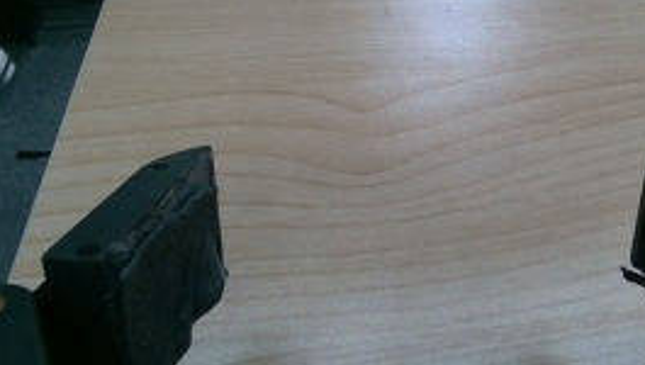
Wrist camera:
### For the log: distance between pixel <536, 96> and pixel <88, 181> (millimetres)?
The distance is about 132 mm.

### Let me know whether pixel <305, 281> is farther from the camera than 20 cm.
no

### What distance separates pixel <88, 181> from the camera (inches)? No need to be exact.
It's about 6 in away.

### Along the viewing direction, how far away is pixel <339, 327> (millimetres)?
Close to 116 mm.

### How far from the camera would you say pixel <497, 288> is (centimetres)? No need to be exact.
It's about 12 cm away.

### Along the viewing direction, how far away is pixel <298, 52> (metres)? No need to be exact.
Roughly 0.18 m from the viewpoint.

